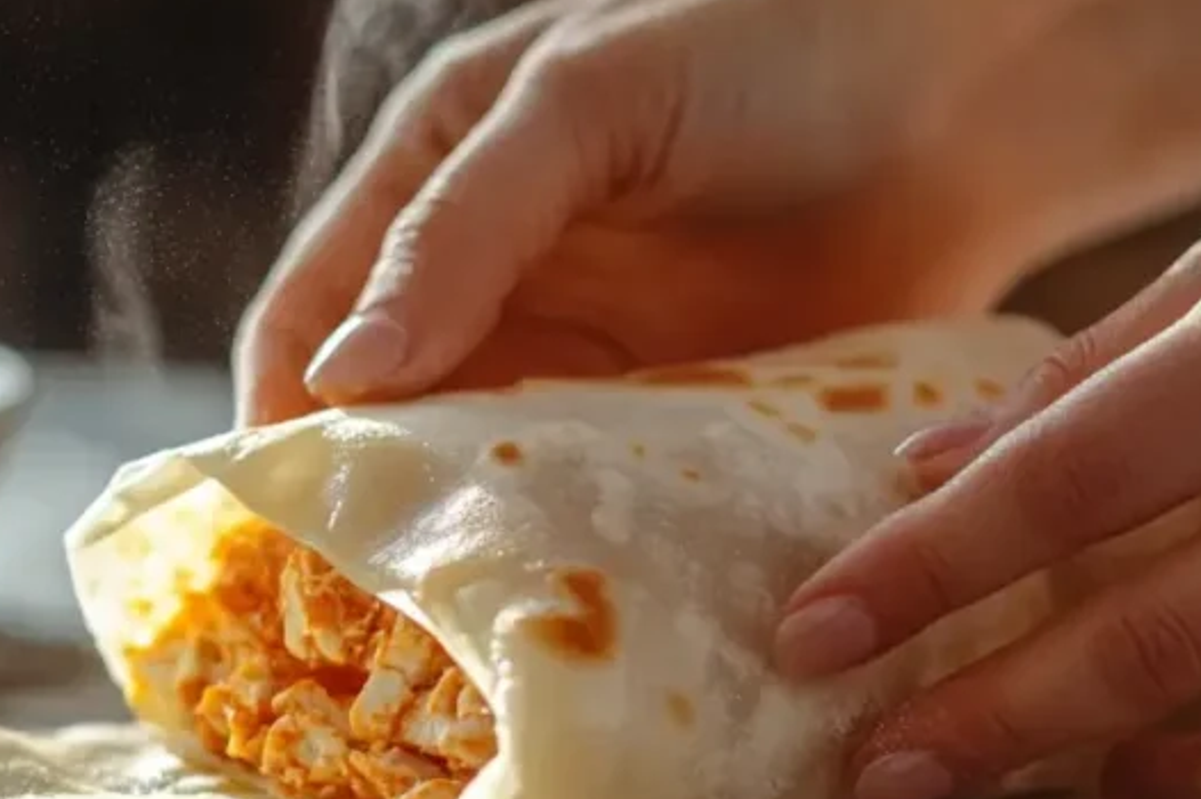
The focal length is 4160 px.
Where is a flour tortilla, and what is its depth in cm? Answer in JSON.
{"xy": [622, 523], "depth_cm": 56.3}
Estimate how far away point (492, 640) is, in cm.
54.4
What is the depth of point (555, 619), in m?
0.546
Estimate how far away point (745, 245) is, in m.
0.689
